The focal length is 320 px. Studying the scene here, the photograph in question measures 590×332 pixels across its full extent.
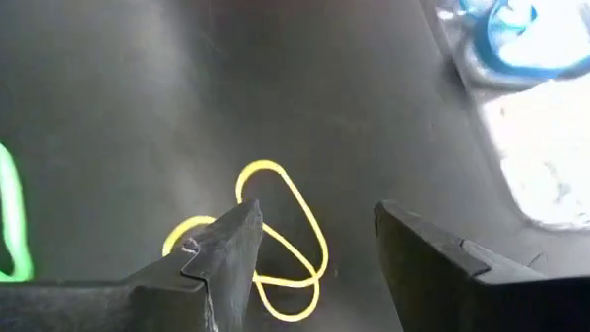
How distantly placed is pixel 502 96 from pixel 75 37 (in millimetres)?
266

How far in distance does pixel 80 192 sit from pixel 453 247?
7.02 inches

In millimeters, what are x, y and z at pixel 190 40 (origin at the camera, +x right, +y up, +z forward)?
(-65, 78, 198)

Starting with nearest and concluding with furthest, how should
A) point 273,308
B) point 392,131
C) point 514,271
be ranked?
1. point 514,271
2. point 273,308
3. point 392,131

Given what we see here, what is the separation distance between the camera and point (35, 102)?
18.1cm

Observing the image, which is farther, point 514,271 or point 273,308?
point 273,308

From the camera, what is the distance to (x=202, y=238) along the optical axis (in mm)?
76

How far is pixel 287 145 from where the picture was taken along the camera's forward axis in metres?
0.184

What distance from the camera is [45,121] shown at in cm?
17.8

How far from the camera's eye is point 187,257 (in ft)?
0.218

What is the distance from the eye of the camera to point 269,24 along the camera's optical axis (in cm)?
20.4

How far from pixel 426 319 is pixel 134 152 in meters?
0.163

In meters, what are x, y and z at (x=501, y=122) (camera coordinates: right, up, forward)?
(0.125, 0.026, 0.195)

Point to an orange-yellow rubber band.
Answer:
(275, 244)

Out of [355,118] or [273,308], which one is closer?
[273,308]

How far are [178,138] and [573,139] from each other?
235mm

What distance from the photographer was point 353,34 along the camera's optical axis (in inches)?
8.13

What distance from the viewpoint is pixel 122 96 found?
18.5cm
